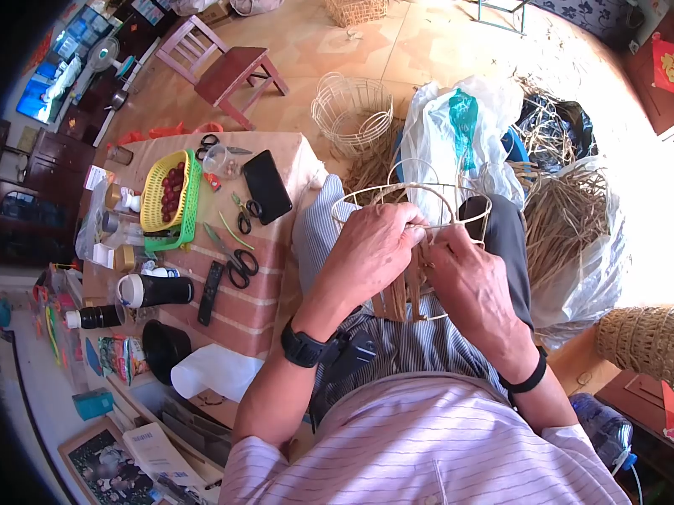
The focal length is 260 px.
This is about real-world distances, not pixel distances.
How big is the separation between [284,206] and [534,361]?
49.5cm

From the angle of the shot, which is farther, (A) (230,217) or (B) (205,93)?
(B) (205,93)

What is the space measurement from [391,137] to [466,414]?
35.85 inches

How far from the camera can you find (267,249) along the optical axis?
20.46 inches

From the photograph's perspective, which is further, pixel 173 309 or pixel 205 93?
pixel 205 93

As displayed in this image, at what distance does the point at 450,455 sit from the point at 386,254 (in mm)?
222

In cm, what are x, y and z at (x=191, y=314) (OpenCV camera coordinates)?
(-36.9, 15.1, 56.2)

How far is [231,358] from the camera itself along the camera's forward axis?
499 mm

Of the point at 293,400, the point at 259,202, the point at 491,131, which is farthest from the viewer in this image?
the point at 491,131

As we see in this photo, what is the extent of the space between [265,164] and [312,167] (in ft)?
0.38

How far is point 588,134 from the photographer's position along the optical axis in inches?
24.53

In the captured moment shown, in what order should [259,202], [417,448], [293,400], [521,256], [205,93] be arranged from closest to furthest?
[417,448], [293,400], [521,256], [259,202], [205,93]

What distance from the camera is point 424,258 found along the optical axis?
309 mm

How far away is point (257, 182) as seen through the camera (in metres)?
0.53

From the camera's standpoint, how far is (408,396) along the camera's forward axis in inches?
10.73

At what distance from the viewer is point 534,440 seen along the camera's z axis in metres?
0.17

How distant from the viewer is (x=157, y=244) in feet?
1.83

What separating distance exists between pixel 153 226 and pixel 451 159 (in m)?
0.86

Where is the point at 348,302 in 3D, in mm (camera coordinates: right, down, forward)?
(10, 43, 223)

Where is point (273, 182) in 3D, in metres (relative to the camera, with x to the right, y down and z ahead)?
(-0.135, -0.145, 0.518)

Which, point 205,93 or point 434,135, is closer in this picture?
point 434,135

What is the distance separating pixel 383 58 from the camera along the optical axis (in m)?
0.95

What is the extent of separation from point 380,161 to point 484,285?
0.77 meters
